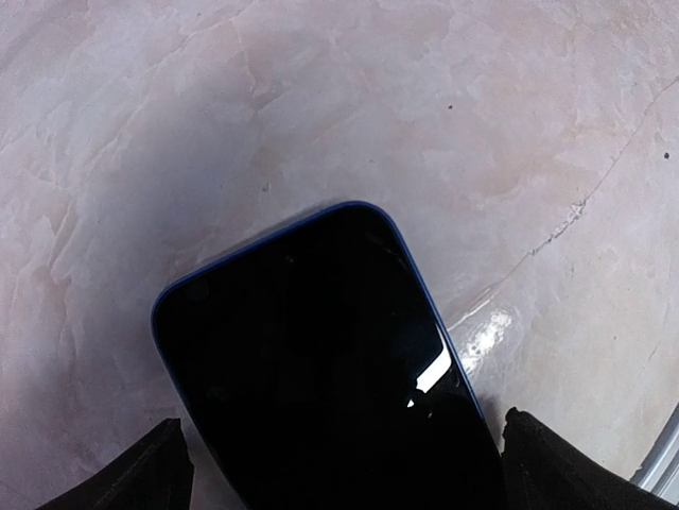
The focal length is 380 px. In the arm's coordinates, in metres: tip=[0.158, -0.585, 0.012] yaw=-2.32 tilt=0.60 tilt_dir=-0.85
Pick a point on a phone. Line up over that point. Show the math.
Phone: at (308, 351)
Spot straight below the gripper: (344, 438)
Error right in the image ≈ -0.009 m
Error up in the image ≈ 0.026 m
Image right, in the arm's axes = (cos(yaw), sin(yaw)) = (cos(-2.32), sin(-2.32)) = (-0.681, -0.732)
Image up, in the arm's axes = (-sin(yaw), cos(yaw)) = (0.732, -0.681)
Move = error right × image right + error up × image up = -0.009 × (-0.681, -0.732) + 0.026 × (0.732, -0.681) = (0.025, -0.011) m
Target = tip + move = (0.158, -0.585) + (0.025, -0.011) = (0.183, -0.596) m
Length of the move = √(0.025² + (-0.011)²) = 0.027 m
Already lined up (within 0.02 m)? 0.027 ≥ 0.02, so no
